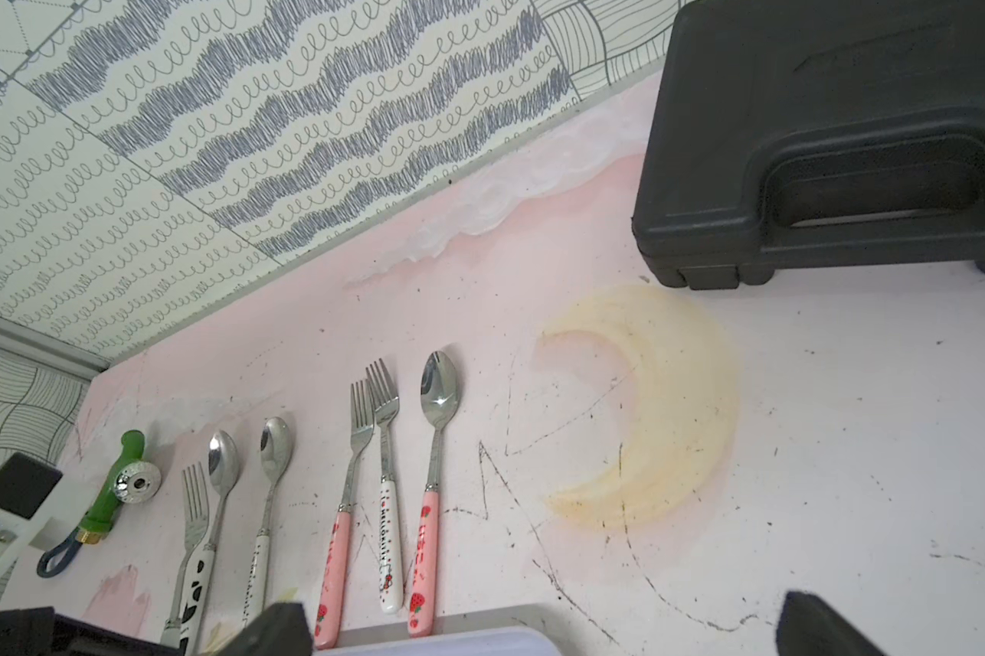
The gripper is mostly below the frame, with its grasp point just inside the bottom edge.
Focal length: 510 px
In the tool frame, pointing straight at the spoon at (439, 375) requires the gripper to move down.
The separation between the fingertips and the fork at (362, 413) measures 36.3 cm.
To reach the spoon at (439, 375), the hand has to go left.
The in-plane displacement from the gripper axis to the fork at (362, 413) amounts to 14.8 cm to the left and 15.8 cm down.
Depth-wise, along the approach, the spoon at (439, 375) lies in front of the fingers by 27.0 cm.
